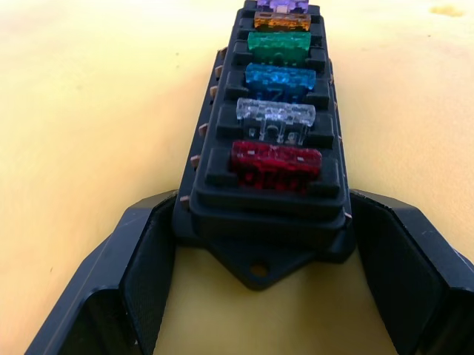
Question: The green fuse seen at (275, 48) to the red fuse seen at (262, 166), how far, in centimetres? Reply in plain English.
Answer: The Euclidean distance from the green fuse seen at (275, 48) to the red fuse seen at (262, 166) measures 5.7 cm.

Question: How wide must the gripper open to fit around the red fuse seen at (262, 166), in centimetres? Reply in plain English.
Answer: Width-wise, the red fuse seen at (262, 166) comes in at 1.1 cm.

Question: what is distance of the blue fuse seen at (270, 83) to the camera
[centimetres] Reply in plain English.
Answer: From the viewpoint of this photo, the blue fuse seen at (270, 83) is 9.6 cm away.

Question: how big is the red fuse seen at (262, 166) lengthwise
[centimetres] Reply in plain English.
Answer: The physical length of the red fuse seen at (262, 166) comes to roughly 2.2 cm.

